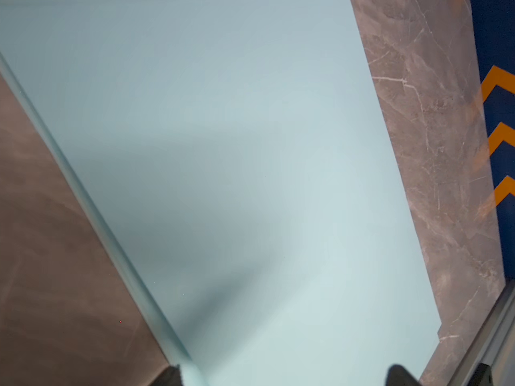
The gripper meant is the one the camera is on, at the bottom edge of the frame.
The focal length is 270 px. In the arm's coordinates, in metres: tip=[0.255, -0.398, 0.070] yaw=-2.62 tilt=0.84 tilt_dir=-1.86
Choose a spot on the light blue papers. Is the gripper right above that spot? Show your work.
Light blue papers: at (227, 180)
Going straight down, the gripper lands at: (224, 342)
Offset right in the picture: about -0.001 m
Offset up in the picture: about 0.077 m
Picture right, in the arm's axes = (cos(yaw), sin(yaw)) = (cos(-2.62), sin(-2.62)) = (-0.867, -0.498)
Picture up, in the arm's axes = (-sin(yaw), cos(yaw)) = (0.498, -0.867)
Move = offset right * picture right + offset up * picture up = -0.001 * (-0.867, -0.498) + 0.077 * (0.498, -0.867) = (0.039, -0.066) m
Goal = tip + move = (0.255, -0.398) + (0.039, -0.066) = (0.294, -0.464) m
Distance to move = sqrt(0.039^2 + (-0.066)^2) = 0.077 m
Lined up (within 0.02 m)? 0.077 >= 0.02, so no
